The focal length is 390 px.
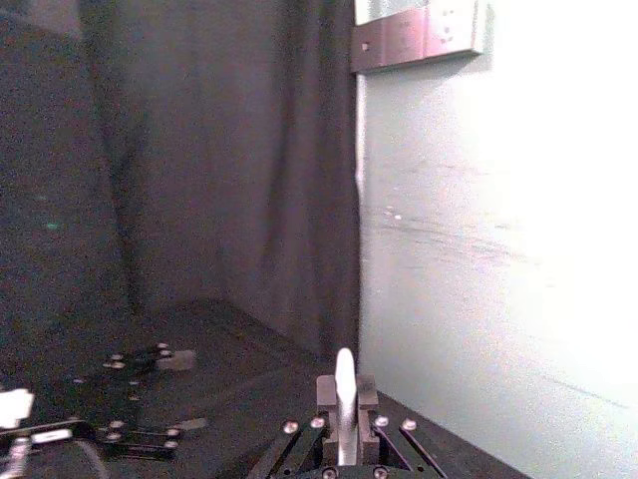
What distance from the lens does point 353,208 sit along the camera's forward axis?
86.1cm

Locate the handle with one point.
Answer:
(346, 398)

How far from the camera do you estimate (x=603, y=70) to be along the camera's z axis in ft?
1.756

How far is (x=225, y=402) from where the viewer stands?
0.508 m

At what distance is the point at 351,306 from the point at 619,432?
0.509m

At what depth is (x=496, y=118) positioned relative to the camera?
64.8cm

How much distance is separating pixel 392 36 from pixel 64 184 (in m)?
0.635

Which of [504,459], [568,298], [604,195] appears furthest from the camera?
[504,459]

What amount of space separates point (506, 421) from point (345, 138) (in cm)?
63.4

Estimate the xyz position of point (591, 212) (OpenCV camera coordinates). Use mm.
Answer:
(401, -41, 571)

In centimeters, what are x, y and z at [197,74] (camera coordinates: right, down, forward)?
(-22.5, -31.0, 73.0)

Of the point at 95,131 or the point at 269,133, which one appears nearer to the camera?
the point at 95,131

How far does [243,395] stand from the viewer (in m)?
0.524

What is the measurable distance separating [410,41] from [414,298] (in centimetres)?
49.9

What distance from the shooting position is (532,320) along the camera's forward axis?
658 millimetres

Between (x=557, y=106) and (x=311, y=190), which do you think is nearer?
(x=557, y=106)

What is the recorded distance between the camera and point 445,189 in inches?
29.07

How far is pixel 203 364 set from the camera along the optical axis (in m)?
0.599
